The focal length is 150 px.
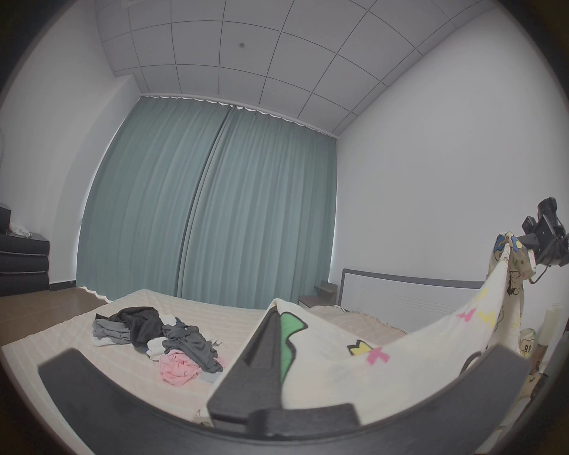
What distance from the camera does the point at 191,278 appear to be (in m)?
1.398

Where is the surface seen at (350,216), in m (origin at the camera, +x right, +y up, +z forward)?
(0.791, 0.131, 1.726)

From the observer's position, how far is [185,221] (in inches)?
57.24

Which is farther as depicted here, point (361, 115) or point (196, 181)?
point (361, 115)

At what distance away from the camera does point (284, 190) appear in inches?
73.26

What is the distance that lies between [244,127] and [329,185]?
1440 mm

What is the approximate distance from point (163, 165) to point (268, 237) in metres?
1.529

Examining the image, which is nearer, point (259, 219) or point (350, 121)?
point (259, 219)

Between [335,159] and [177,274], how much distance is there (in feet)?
8.607

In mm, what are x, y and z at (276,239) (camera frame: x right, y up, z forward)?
(-83, -133, 1739)

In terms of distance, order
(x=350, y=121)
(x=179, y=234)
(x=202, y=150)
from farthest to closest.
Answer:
(x=350, y=121) > (x=202, y=150) > (x=179, y=234)

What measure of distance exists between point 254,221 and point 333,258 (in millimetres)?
1092

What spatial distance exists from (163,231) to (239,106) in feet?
6.535

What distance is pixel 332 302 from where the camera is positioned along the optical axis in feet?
5.295

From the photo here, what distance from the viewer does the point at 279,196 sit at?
1.826 metres

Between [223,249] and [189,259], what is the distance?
0.367 meters

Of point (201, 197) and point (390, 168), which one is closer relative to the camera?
point (390, 168)

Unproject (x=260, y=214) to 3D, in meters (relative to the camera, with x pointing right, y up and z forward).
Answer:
(-0.264, 0.146, 1.725)

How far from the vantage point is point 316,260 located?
1880mm

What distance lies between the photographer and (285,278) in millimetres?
1714

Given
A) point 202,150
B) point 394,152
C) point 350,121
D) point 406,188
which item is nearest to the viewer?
point 406,188

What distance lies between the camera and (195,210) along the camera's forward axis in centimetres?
150.6

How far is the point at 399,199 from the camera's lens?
1.097 meters
